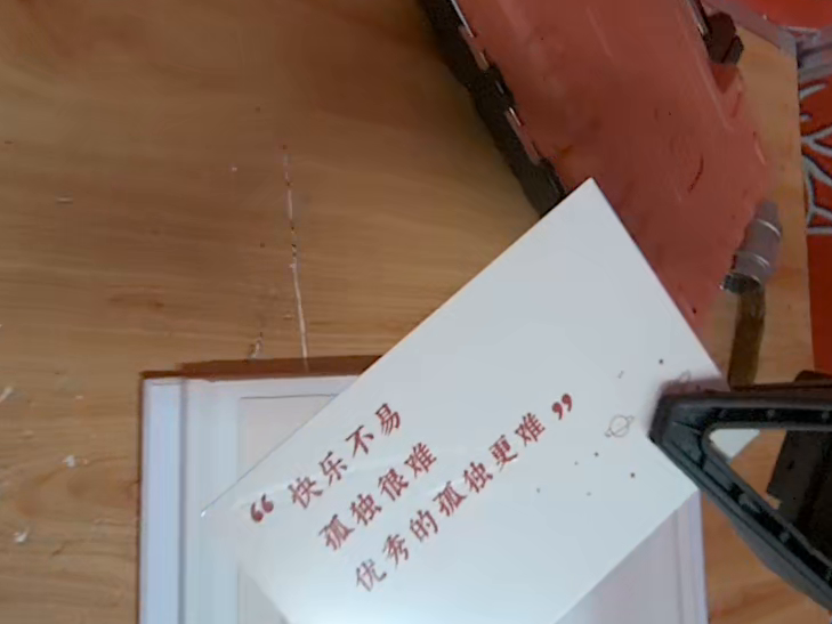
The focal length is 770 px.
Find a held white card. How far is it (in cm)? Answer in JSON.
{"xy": [473, 455], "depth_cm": 22.8}
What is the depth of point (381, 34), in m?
0.398
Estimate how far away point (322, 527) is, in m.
0.221
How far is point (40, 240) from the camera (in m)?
0.281
